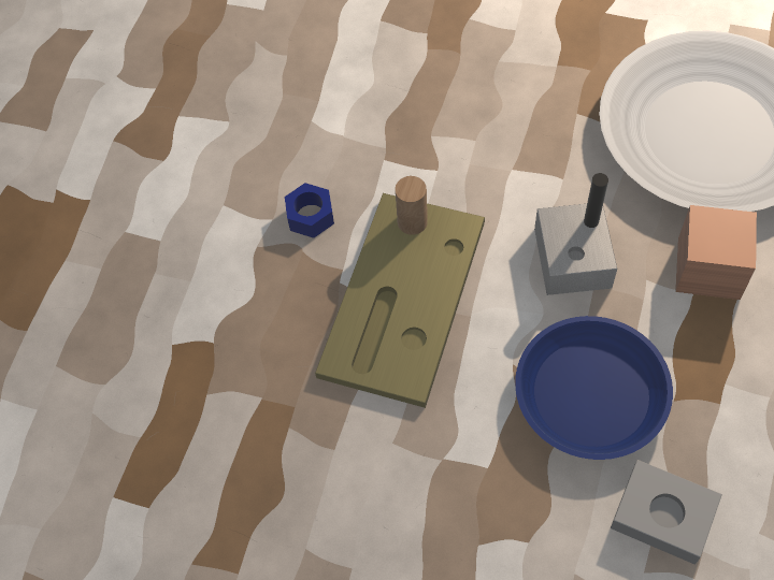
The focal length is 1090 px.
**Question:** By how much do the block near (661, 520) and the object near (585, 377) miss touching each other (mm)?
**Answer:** Approx. 6 mm

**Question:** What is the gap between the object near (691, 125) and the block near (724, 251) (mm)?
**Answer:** Approx. 14 mm

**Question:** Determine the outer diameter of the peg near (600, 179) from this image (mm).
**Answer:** Approx. 12 mm

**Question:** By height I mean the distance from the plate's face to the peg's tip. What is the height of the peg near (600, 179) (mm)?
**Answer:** Approx. 60 mm

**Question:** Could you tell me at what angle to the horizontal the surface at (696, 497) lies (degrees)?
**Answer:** Approx. 0°

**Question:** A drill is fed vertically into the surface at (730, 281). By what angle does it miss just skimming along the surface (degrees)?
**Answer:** Approx. 0°

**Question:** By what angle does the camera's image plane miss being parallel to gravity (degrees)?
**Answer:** Approx. 61°

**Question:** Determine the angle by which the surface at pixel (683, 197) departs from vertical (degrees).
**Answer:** Approx. 62°

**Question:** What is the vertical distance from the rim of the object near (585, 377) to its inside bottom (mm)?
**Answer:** Approx. 14 mm

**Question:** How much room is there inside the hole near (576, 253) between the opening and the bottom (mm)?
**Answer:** Approx. 7 mm

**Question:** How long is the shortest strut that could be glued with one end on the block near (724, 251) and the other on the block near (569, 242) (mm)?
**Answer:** Approx. 51 mm

